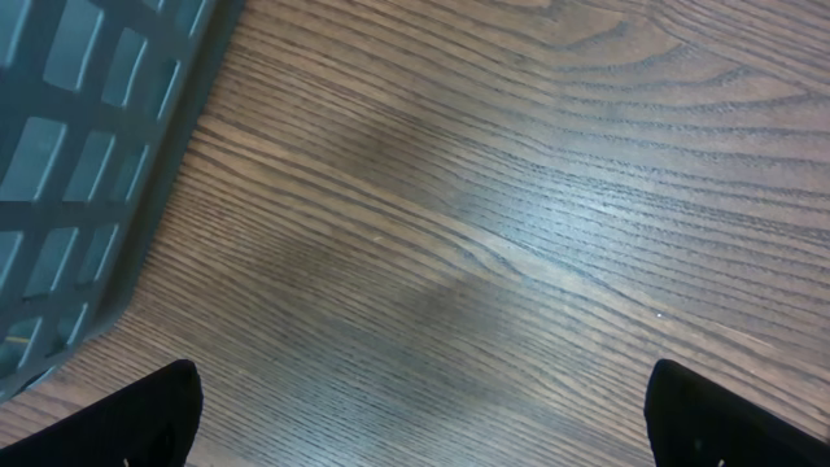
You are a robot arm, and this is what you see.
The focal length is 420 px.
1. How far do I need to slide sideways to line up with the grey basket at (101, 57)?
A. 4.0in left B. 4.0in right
A
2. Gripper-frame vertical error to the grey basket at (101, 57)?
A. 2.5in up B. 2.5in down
A
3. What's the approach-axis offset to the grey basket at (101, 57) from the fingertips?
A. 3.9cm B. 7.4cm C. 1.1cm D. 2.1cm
B
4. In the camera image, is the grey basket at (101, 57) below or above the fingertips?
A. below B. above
B
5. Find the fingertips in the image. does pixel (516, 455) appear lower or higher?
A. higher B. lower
B
